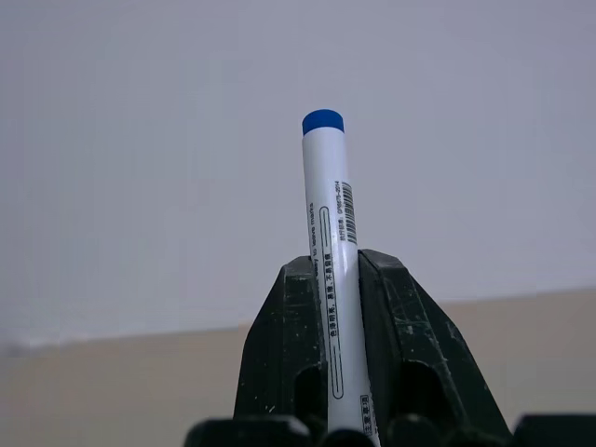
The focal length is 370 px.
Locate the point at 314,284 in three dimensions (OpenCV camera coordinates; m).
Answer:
(0.004, 0.012, 0.076)

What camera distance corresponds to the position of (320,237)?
9.7cm

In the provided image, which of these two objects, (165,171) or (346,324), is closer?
(346,324)

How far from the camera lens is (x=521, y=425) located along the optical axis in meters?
0.05

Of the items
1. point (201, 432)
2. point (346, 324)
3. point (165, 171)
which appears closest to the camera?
point (201, 432)

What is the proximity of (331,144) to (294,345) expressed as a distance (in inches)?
2.47

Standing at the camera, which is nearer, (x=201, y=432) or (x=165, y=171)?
(x=201, y=432)

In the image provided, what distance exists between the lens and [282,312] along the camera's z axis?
6.8 cm

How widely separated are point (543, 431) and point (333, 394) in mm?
41

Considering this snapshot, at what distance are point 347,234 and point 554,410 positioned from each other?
1.386 feet

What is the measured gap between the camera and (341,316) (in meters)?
0.09

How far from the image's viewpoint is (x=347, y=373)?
0.269ft

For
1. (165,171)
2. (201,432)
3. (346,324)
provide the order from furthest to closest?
(165,171) > (346,324) > (201,432)

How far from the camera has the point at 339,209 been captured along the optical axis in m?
0.10

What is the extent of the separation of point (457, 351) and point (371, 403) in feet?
0.09

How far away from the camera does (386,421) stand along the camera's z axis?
6.5cm

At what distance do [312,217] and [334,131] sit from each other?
0.03 metres

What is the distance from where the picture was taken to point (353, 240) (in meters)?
0.10

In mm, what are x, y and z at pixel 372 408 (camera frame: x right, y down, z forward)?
(17, 40, 80)

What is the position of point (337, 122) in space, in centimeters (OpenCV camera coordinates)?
(1.2, -3.1, 11.0)

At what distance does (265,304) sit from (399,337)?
0.085 ft

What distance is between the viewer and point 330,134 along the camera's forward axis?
0.350 feet
